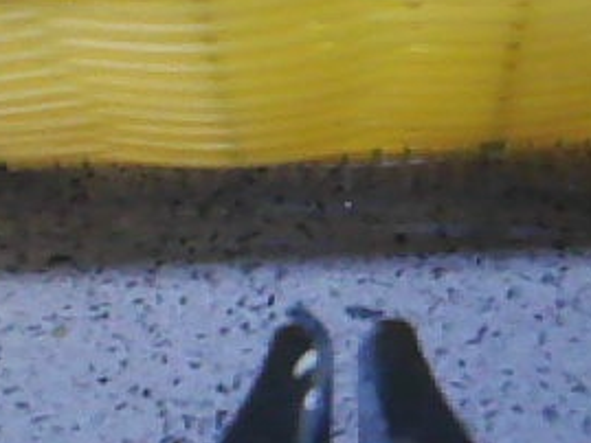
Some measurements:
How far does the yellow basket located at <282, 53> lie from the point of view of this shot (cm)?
Roughly 15.8cm.
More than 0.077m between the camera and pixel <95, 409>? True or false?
true
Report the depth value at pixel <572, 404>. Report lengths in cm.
The depth is 16.7cm.
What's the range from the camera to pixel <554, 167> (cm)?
20.5cm from the camera.
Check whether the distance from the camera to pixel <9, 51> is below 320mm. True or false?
true
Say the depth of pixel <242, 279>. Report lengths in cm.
Roughly 19.1cm.
